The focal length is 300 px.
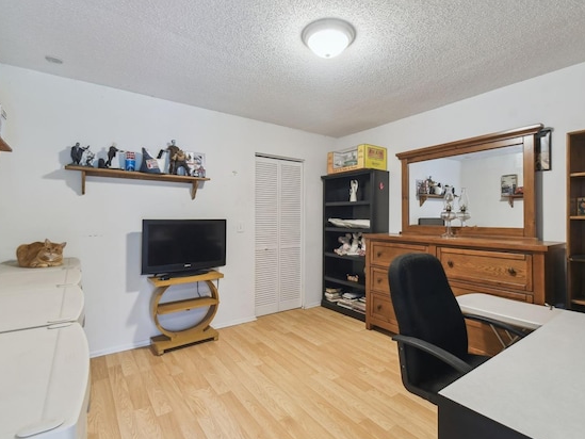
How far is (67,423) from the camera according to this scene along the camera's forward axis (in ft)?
2.03

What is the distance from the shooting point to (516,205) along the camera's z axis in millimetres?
2559

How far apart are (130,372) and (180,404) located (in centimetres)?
71

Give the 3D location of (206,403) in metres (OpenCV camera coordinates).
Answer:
(-0.58, 1.25, 2.11)

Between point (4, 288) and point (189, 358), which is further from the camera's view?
point (189, 358)

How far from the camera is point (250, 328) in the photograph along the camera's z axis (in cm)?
348

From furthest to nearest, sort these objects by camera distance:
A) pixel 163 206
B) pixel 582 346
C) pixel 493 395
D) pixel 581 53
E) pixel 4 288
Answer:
pixel 163 206, pixel 581 53, pixel 4 288, pixel 582 346, pixel 493 395

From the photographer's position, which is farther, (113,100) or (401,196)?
(401,196)

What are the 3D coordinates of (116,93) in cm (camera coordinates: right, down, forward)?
(-164, -118, 294)

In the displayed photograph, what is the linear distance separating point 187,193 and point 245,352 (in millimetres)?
1720

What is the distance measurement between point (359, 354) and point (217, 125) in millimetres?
2825

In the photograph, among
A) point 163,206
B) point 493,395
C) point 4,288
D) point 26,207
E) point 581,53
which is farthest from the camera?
point 163,206

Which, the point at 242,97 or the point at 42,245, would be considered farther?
the point at 242,97

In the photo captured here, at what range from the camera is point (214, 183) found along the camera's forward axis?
3474mm

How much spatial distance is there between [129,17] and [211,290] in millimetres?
2401

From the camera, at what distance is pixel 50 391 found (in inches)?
28.6

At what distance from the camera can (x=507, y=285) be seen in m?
2.21

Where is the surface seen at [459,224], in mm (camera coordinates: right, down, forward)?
(1707, 49, 2998)

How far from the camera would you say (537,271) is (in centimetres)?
205

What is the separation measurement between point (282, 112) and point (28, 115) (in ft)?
7.36

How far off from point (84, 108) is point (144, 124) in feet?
1.56

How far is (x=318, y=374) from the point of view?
244 centimetres

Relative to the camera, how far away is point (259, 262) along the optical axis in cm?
388
